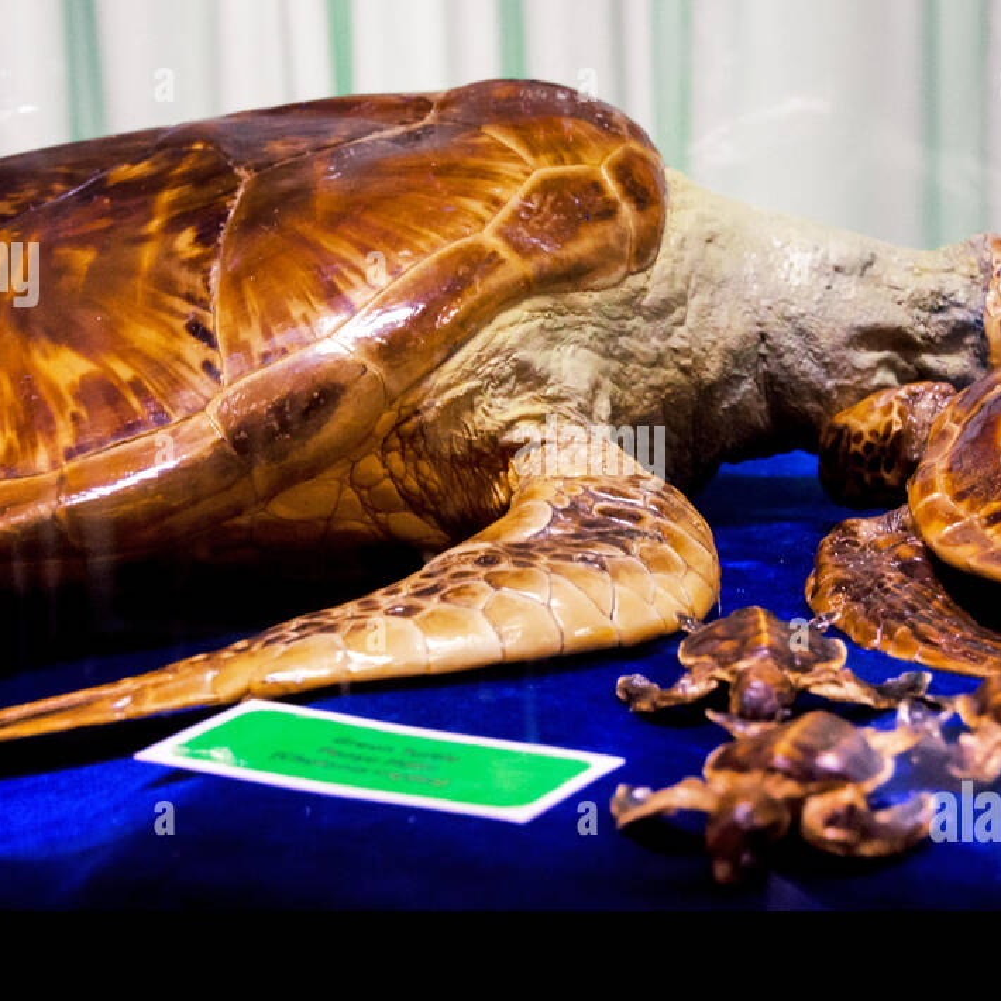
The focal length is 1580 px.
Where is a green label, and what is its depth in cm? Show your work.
Position in the image: (382, 762)
Endpoints: (144, 750), (613, 769)
Apparent size = √((613 − 144)² + (769 − 750)²) = 469 px
Real size ≈ 13.3 cm
Depth = focal length × real size / apparent size = 1580 × 13.3 / 469 = 44.8 cm
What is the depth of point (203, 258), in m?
0.622
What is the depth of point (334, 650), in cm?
51.0
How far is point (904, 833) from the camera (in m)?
0.390
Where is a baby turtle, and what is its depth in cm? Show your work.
Position in the image: (793, 791)
Endpoints: (609, 809), (929, 794)
Apparent size = √((929 − 609)² + (809 − 794)²) = 320 px
Real size ≈ 7.9 cm
Depth = focal length × real size / apparent size = 1580 × 7.9 / 320 = 39.0 cm
